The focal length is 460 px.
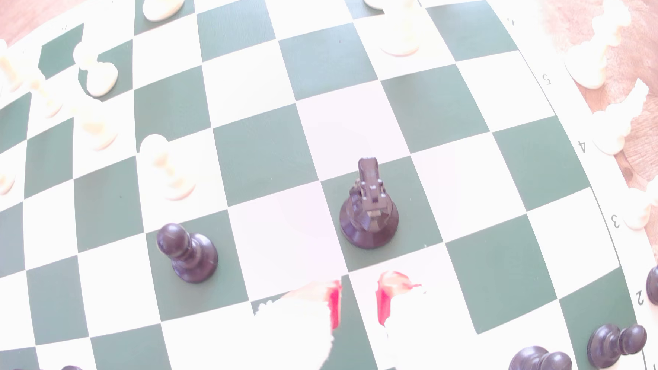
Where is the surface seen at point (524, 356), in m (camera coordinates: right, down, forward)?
(0.070, 0.061, 0.140)

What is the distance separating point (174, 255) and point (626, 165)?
197 mm

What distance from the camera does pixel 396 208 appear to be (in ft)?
0.536

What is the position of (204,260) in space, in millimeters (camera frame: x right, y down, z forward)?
(-45, 27, 160)

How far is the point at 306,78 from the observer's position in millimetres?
195

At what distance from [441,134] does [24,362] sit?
0.710 feet

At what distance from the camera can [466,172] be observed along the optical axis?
0.175 m

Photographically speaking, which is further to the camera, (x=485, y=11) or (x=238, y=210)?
(x=485, y=11)

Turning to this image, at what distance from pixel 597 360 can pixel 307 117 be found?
15.7 cm

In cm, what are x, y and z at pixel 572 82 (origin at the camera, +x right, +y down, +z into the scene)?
(11.9, -5.1, 19.1)

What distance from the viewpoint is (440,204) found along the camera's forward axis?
0.170 metres

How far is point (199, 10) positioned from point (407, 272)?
166 millimetres

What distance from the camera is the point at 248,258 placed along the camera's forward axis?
16.5 centimetres

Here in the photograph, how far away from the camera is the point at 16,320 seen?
0.156 metres

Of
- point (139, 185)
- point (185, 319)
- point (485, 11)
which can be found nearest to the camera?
point (185, 319)

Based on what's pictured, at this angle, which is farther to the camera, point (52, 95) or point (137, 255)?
point (52, 95)

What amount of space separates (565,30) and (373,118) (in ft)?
0.410

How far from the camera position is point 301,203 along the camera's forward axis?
0.568 ft

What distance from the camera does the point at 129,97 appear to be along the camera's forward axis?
0.648ft

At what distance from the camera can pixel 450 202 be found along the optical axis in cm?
17.0

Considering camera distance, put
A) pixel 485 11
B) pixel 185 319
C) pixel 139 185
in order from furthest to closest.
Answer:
pixel 485 11
pixel 139 185
pixel 185 319

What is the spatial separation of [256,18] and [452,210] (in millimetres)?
130

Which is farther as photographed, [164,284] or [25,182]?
[25,182]
